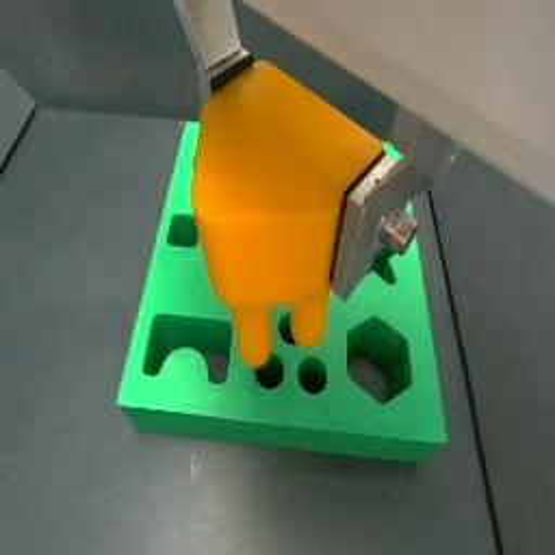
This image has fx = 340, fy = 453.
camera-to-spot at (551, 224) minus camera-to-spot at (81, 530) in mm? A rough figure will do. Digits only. 43
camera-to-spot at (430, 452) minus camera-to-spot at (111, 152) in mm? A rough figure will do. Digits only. -158
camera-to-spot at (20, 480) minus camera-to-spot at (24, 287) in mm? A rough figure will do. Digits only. -69
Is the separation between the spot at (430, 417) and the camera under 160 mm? no
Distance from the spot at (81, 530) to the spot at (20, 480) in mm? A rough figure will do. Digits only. 58
